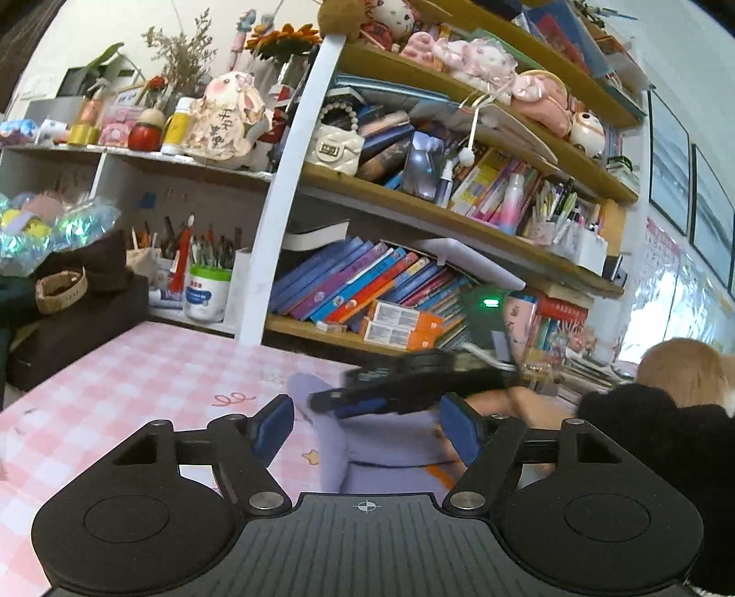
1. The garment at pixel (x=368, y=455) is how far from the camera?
I'd estimate 297 millimetres.
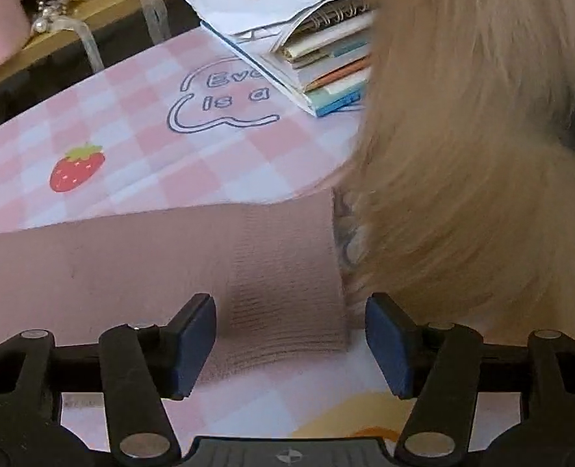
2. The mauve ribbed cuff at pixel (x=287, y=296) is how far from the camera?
I'd estimate 182 millimetres.
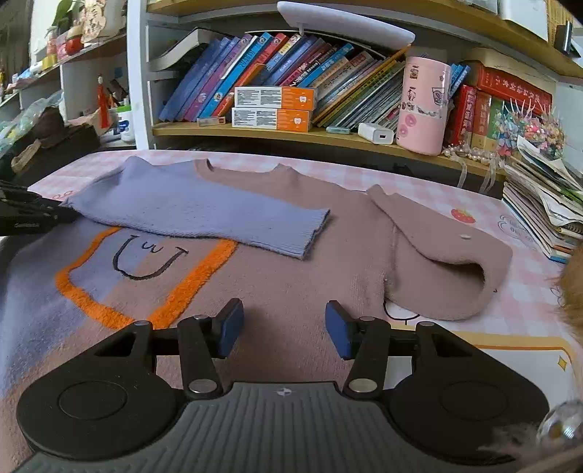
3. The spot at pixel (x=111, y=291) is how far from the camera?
I'd estimate 168 millimetres.
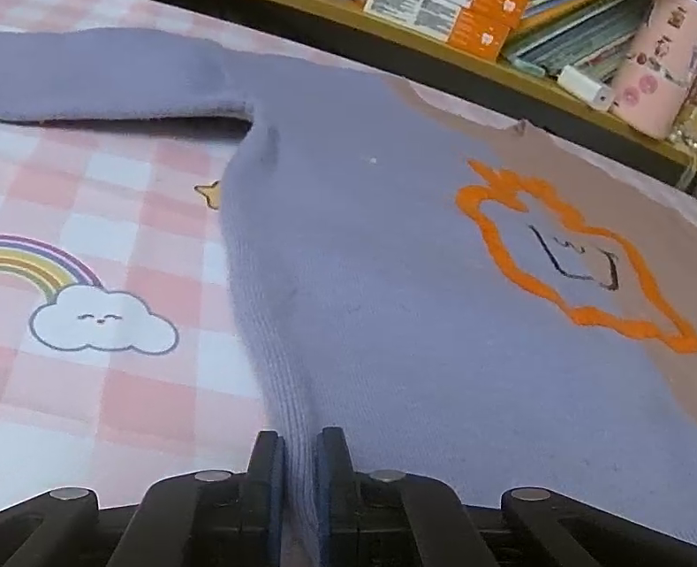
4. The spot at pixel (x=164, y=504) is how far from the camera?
I'd estimate 87 millimetres.
